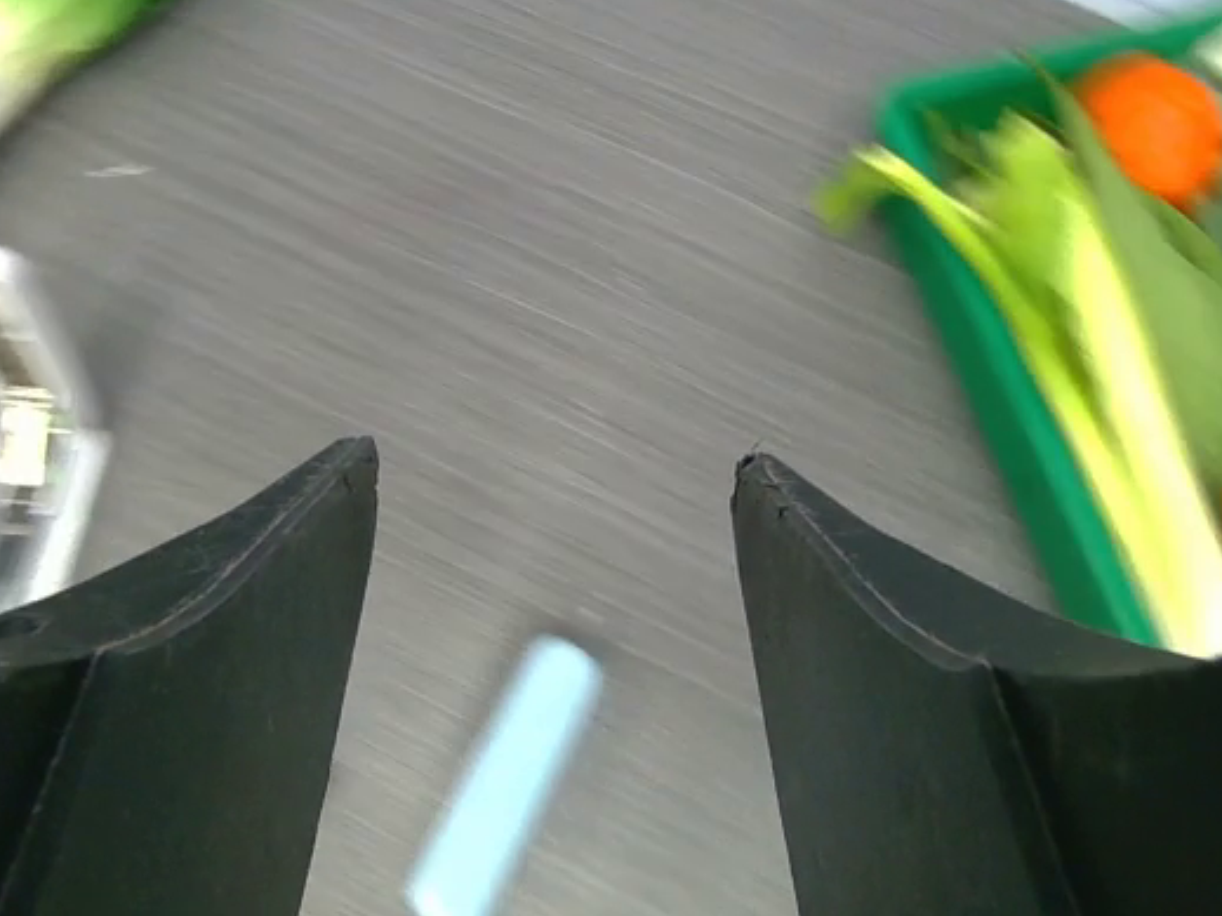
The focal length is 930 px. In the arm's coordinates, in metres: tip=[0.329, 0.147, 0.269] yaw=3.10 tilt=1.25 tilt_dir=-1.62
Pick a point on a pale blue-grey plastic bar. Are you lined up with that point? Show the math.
Pale blue-grey plastic bar: pixel (467, 860)
Going straight down, the gripper lands at: (544, 621)
Offset right in the image ≈ -0.025 m
Offset up in the image ≈ -0.083 m
Image right, in the arm's axes = (cos(yaw), sin(yaw)) = (cos(3.10), sin(3.10)) = (-0.999, 0.042)
Image up, in the arm's axes = (-sin(yaw), cos(yaw)) = (-0.042, -0.999)
Move = offset right × image right + offset up × image up = -0.025 × (-0.999, 0.042) + (-0.083) × (-0.042, -0.999) = (0.028, 0.082) m
Target = tip + move = (0.329, 0.147) + (0.028, 0.082) = (0.357, 0.229) m
Length of the move = √(0.028² + 0.082²) = 0.087 m
Lined up (within 0.02 m)? 0.087 ≥ 0.02, so no
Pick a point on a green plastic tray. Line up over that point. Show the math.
Green plastic tray: pixel (1096, 592)
Going straight down, the gripper lands at: (544, 621)
Offset right in the image ≈ 0.208 m
Offset up in the image ≈ 0.008 m
Image right, in the arm's axes = (cos(yaw), sin(yaw)) = (cos(3.10), sin(3.10)) = (-0.999, 0.042)
Image up, in the arm's axes = (-sin(yaw), cos(yaw)) = (-0.042, -0.999)
Move = offset right × image right + offset up × image up = 0.208 × (-0.999, 0.042) + 0.008 × (-0.042, -0.999) = (-0.208, 0.001) m
Target = tip + move = (0.329, 0.147) + (-0.208, 0.001) = (0.121, 0.148) m
Length of the move = √((-0.208)² + 0.001²) = 0.208 m
Lined up before moving (within 0.02 m)? 0.208 ≥ 0.02, so no
